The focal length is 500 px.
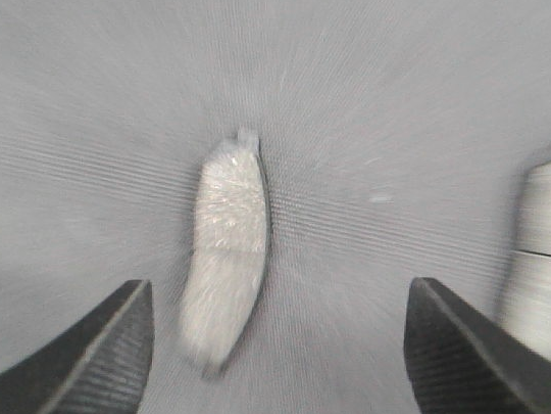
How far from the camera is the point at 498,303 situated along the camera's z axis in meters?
0.249

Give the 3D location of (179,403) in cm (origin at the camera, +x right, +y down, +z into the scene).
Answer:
(-4.8, 9.7, 25.5)

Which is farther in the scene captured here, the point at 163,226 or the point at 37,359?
the point at 163,226

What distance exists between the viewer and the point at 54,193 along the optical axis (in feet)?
0.825

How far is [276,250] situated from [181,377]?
79 mm

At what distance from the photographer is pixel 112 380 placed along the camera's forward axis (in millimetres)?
94

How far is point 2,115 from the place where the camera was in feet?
0.822

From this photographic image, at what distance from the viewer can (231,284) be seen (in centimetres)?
24.9

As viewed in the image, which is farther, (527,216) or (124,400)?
(527,216)

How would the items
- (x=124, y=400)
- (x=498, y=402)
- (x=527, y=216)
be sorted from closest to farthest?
(x=498, y=402)
(x=124, y=400)
(x=527, y=216)

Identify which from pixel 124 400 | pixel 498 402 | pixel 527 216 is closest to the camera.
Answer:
pixel 498 402

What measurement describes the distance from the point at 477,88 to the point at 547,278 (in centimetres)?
9.6

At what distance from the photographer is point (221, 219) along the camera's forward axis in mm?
249

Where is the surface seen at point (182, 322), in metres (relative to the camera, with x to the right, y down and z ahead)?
(-0.046, 0.057, 0.253)

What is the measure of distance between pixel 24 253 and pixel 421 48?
221 millimetres

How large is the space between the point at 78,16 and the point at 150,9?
0.036 metres

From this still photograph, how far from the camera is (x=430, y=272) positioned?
0.250 metres

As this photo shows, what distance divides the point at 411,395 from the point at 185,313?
0.389 ft

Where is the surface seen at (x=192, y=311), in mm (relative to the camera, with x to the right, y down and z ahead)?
(-41, 52, 252)

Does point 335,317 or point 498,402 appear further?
point 335,317

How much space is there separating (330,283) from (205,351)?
7.0cm

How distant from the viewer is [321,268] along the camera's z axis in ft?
0.820

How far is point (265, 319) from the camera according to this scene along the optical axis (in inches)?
9.90
